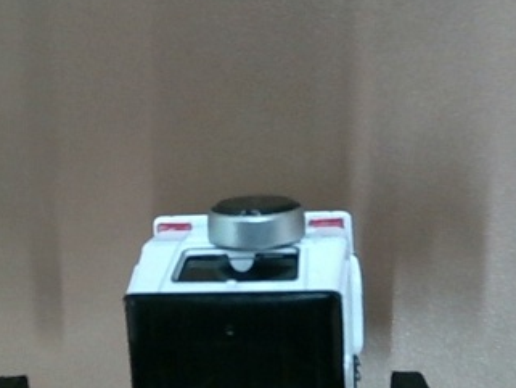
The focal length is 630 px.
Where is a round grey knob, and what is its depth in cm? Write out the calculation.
Pixel: (253, 222)
Opposite edges: (208, 222), (304, 222)
Size in the image = 304 - 208 = 96 px
Actual size ≈ 2.1 cm
Depth = focal length · actual size / size in the image = 630 · 2.1 / 96 = 13.8 cm
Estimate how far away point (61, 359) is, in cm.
18.0
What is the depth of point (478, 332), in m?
0.17
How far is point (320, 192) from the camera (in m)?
0.17
